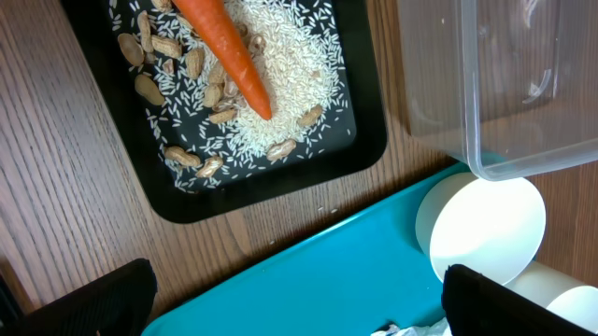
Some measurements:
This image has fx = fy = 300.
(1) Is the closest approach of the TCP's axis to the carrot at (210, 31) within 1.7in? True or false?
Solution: false
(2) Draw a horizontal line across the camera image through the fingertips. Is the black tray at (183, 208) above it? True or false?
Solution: true
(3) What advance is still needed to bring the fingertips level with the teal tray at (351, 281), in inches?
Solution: 6.3in
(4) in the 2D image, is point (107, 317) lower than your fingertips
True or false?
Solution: true
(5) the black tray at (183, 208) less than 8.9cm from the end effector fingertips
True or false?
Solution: false
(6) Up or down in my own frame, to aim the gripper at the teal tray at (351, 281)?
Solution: down
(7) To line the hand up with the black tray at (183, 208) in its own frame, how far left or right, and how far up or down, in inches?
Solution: left by 3.6in, down by 2.5in
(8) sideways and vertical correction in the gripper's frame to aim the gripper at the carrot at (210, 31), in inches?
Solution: left by 2.3in, up by 2.6in
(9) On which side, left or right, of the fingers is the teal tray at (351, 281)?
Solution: right
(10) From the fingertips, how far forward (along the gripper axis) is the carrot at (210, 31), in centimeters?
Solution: 15.1cm
